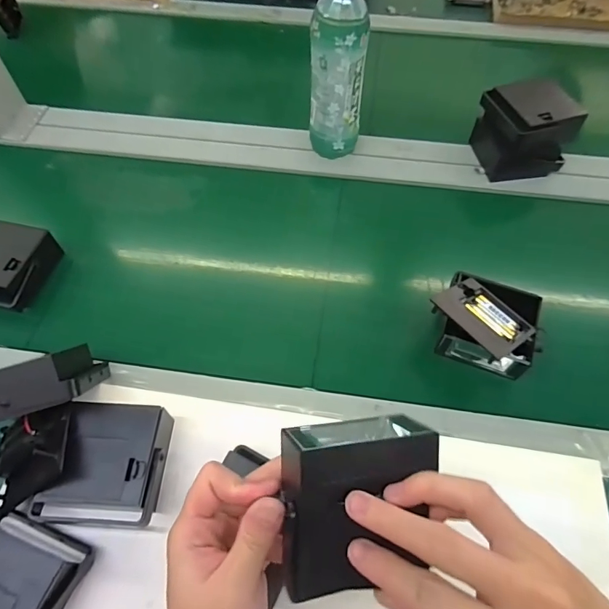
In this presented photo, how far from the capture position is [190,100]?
1.047 meters

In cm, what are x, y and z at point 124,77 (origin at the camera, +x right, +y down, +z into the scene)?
(-39.7, -50.0, 96.9)

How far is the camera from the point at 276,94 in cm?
106.8

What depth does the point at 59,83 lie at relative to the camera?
0.921 m

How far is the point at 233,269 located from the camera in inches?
20.24

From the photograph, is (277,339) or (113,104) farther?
(113,104)

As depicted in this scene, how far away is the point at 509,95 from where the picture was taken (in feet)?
1.789

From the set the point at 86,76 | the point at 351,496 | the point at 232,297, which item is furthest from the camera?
the point at 86,76

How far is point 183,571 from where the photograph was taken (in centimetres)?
24.2

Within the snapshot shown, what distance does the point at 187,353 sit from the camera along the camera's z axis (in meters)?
0.534

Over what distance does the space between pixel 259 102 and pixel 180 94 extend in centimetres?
18.5

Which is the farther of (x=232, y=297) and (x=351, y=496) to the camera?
(x=232, y=297)

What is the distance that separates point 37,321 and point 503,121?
0.590 meters

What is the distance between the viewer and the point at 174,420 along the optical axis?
16.20 inches

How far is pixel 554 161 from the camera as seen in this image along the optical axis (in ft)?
1.838

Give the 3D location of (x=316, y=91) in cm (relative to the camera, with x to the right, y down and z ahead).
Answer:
(1.4, -25.6, 52.8)

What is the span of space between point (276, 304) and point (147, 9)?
71.6 centimetres

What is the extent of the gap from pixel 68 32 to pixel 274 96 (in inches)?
17.42

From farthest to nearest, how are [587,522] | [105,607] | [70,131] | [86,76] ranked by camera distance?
1. [86,76]
2. [70,131]
3. [587,522]
4. [105,607]

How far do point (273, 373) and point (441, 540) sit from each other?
362mm

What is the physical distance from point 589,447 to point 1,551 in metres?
0.493

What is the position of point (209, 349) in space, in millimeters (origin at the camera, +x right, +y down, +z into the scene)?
(-116, 56, 541)

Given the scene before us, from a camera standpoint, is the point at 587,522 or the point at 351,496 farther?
the point at 587,522
